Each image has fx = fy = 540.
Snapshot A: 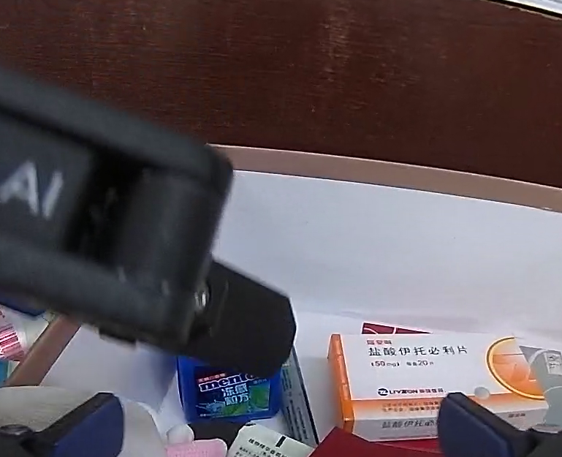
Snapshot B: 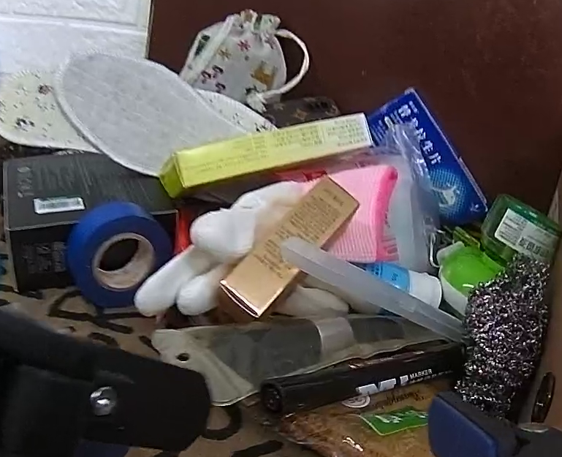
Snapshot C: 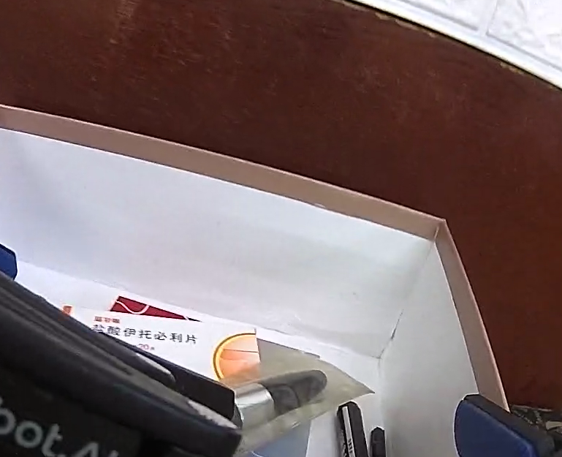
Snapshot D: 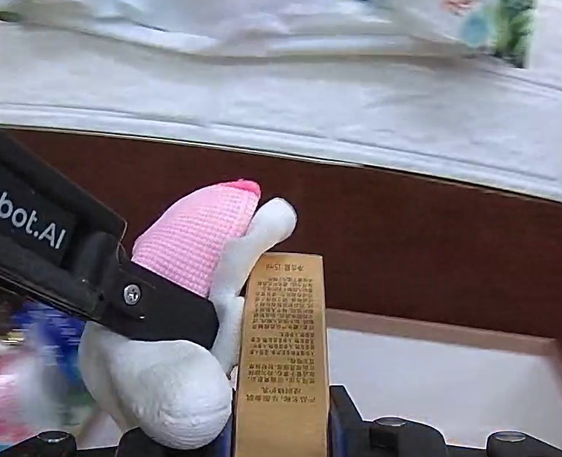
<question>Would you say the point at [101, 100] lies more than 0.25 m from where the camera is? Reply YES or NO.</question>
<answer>YES</answer>
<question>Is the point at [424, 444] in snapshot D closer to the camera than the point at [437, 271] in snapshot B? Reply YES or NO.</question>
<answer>YES</answer>
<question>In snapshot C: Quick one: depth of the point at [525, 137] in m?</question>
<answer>0.325</answer>
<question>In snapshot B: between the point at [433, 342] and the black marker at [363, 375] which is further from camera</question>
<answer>point at [433, 342]</answer>
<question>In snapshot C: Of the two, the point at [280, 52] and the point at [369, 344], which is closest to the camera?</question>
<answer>point at [280, 52]</answer>
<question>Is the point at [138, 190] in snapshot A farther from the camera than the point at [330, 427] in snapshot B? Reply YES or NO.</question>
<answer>NO</answer>
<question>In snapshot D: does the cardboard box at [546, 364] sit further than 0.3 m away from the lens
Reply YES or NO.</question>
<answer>YES</answer>
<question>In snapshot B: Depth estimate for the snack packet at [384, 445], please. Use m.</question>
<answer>0.205</answer>
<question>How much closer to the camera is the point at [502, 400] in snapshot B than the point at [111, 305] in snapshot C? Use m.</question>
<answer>0.115</answer>
